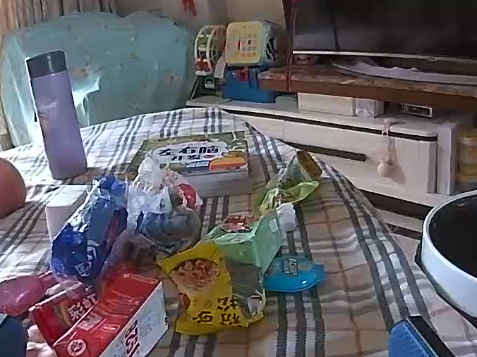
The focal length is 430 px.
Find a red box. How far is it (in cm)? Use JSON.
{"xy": [104, 348], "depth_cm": 22.8}
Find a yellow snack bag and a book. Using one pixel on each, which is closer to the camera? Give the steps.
Yellow snack bag: pixel (197, 272), depth ~ 27.8 cm
Book: pixel (209, 161), depth ~ 56.2 cm
Compare the depths: 27.8 < 56.2
Closer to the camera: yellow snack bag
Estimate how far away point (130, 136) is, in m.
0.79
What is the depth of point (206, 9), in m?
2.03
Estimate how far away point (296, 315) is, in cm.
29.5
